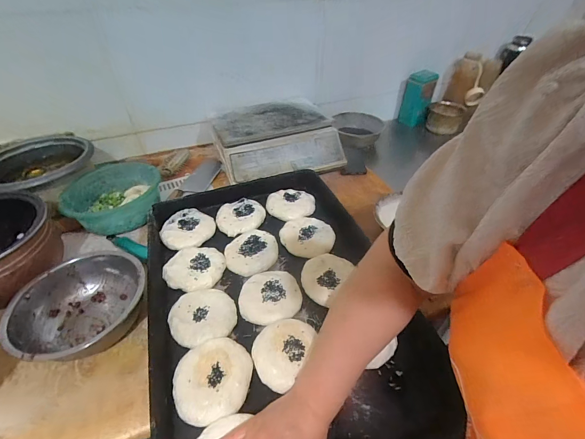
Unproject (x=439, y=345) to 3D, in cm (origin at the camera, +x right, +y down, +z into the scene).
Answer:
(21.9, 18.9, 43.8)

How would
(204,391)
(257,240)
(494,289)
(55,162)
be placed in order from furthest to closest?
(55,162), (257,240), (204,391), (494,289)

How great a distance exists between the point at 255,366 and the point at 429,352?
26.1cm

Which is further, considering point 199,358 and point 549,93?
point 199,358

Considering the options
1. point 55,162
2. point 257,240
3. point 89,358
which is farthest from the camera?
point 55,162

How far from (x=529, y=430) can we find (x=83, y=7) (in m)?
0.92

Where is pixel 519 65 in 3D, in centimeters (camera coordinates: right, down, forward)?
(15.2, -10.3, 20.6)

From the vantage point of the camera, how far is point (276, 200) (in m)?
0.68

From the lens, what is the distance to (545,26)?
1107 millimetres

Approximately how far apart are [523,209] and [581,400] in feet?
0.37

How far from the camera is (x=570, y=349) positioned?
16.7cm

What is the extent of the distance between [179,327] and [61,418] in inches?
7.31

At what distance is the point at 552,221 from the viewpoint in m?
0.19

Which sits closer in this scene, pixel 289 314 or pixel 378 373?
pixel 378 373

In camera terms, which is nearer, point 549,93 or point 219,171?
point 549,93

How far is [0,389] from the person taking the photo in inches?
16.75

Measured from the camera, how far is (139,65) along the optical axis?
0.77m

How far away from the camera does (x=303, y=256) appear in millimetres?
593

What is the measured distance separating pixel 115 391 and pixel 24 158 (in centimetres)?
64.2

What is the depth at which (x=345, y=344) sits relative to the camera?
1.147ft

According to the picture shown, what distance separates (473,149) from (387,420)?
35.5 centimetres

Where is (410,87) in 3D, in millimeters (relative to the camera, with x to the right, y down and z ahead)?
(379, -424, 988)

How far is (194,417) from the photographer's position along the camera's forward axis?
38.2 centimetres
